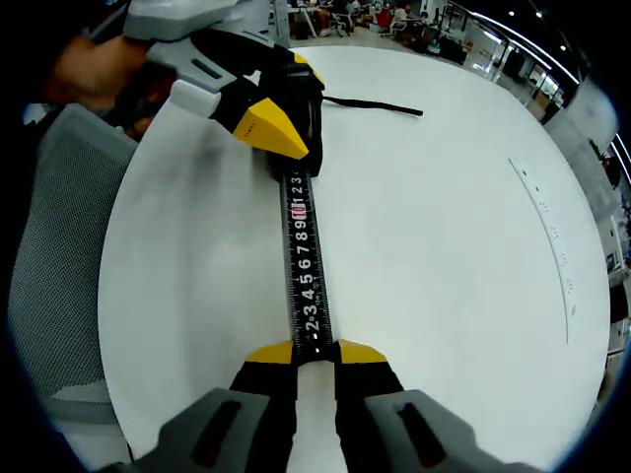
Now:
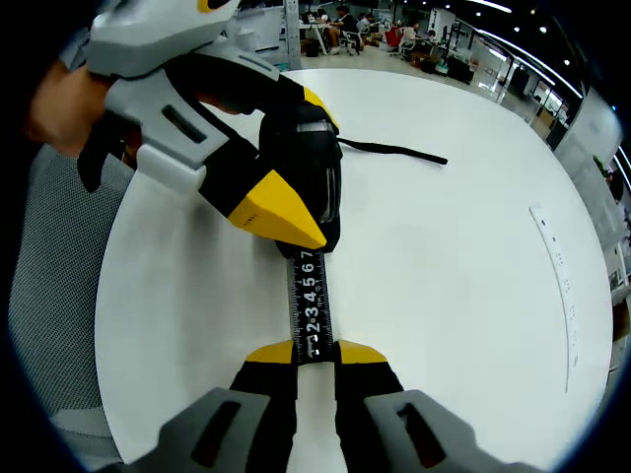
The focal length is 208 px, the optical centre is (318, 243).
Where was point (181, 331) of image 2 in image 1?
[181, 253]
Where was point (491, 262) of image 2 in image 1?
[468, 196]
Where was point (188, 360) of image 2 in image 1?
[185, 278]
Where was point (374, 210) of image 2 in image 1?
[354, 147]
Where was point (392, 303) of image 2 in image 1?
[371, 216]
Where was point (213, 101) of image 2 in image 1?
[220, 65]
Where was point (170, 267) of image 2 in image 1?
[175, 202]
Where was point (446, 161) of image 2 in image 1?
[421, 112]
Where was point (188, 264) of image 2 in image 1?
[192, 197]
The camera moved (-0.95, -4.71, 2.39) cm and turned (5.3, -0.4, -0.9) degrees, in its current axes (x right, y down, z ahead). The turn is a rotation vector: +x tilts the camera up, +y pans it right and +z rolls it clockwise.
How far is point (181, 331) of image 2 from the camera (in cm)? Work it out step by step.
Same point in image 1: (181, 253)
Lens distortion: too large to triangulate
Estimated depth ≈ 12.3 cm
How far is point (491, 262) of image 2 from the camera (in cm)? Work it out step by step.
Same point in image 1: (468, 196)
Lens distortion: too large to triangulate
Estimated depth ≈ 14.5 cm
